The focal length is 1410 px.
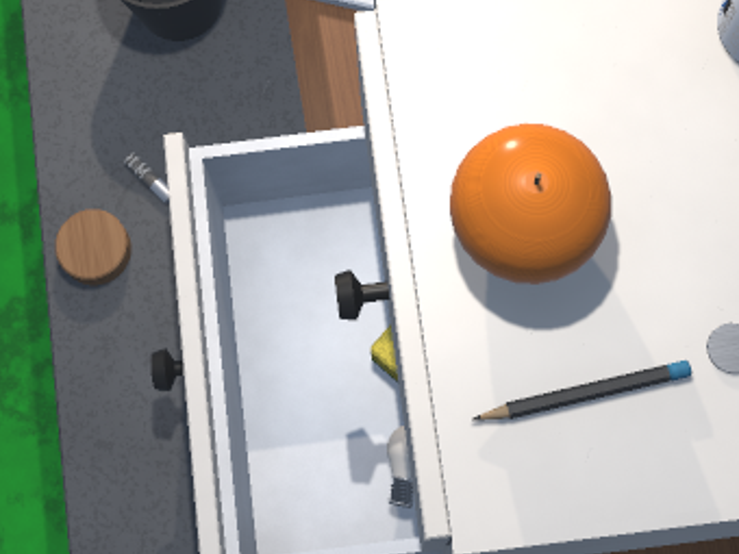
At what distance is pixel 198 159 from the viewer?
89.5cm

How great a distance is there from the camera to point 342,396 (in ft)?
3.184

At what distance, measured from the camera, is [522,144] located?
634 millimetres

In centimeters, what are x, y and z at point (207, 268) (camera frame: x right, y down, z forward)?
(-10.1, -0.5, 87.9)

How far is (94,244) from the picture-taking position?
98.6cm

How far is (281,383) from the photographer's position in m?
0.973

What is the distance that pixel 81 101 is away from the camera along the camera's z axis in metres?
1.033

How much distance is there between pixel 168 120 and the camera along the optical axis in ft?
3.374

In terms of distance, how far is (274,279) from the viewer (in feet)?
3.248

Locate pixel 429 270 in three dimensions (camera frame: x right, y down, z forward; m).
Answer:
(0.029, -0.003, 0.688)

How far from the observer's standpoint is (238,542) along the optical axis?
84.1cm
